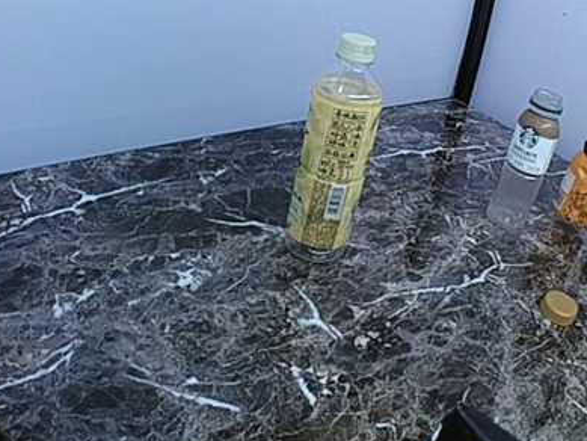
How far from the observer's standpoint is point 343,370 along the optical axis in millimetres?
394

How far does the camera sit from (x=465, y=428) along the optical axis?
91 mm

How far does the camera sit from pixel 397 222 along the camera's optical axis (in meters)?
0.580

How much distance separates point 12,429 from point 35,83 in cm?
40.1

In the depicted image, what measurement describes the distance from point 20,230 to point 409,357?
1.246 feet

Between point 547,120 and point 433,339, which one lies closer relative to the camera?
point 433,339

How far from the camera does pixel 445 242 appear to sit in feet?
1.850

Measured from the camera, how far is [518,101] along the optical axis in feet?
3.142

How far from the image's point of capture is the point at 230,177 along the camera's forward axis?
60.5 cm

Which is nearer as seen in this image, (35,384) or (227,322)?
(35,384)

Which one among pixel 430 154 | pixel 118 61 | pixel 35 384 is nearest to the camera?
pixel 35 384

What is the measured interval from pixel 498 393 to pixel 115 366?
0.304 m

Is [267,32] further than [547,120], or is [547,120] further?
[267,32]

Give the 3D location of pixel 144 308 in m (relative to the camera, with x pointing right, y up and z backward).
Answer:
(-0.122, -0.074, -0.412)

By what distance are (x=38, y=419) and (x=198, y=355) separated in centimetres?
13.0

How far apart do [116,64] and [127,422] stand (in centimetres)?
43.1

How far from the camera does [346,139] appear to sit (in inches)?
16.73

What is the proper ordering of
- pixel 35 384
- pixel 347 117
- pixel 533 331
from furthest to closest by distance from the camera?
pixel 533 331 → pixel 347 117 → pixel 35 384

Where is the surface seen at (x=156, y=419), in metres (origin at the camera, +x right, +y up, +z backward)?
(-0.089, -0.137, -0.328)

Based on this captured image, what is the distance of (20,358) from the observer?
0.340 meters

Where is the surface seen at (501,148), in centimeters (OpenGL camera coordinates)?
(34.9, 11.1, -81.2)

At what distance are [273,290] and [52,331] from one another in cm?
19.2

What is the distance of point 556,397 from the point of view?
1.291 ft
